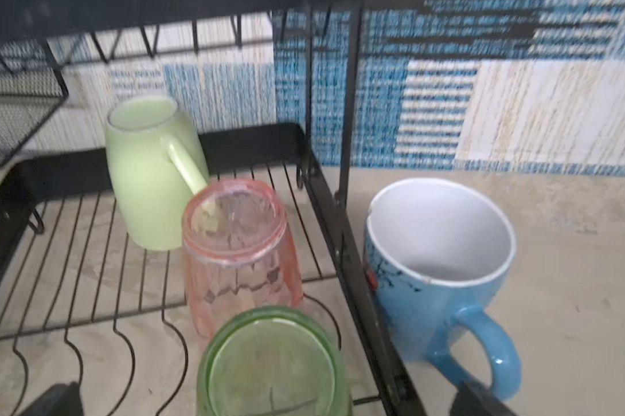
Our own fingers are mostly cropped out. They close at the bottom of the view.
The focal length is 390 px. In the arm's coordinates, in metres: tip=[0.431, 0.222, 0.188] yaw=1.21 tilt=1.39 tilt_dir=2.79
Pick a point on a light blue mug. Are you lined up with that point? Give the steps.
Light blue mug: at (441, 236)
Where the gripper would land, going straight down: below the picture
Gap right in the picture ≈ 0.113 m
Gap up in the picture ≈ 0.152 m
Picture right, in the arm's axes = (cos(yaw), sin(yaw)) = (cos(1.21), sin(1.21)) = (0.353, 0.936)
Picture up, in the arm's axes = (-sin(yaw), cos(yaw)) = (-0.936, 0.353)
Move = gap right × picture right + gap up × picture up = 0.113 × (0.353, 0.936) + 0.152 × (-0.936, 0.353) = (-0.102, 0.159) m
Target = tip + move = (0.431, 0.222) + (-0.102, 0.159) = (0.329, 0.381) m
Distance to move = √((-0.102)² + 0.159²) = 0.189 m
Lined up (within 0.02 m)? 0.189 ≥ 0.02, so no
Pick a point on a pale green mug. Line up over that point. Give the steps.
Pale green mug: at (154, 150)
Where the gripper would land, going straight down: below the picture
Gap right in the picture ≈ -0.088 m
Gap up in the picture ≈ 0.202 m
Picture right, in the arm's axes = (cos(yaw), sin(yaw)) = (cos(1.21), sin(1.21)) = (0.353, 0.936)
Picture up, in the arm's axes = (-sin(yaw), cos(yaw)) = (-0.936, 0.353)
Move = gap right × picture right + gap up × picture up = -0.088 × (0.353, 0.936) + 0.202 × (-0.936, 0.353) = (-0.220, -0.011) m
Target = tip + move = (0.431, 0.222) + (-0.220, -0.011) = (0.211, 0.211) m
Distance to move = √((-0.220)² + (-0.011)²) = 0.220 m
Lined up before the move (within 0.02 m)? 0.220 ≥ 0.02, so no
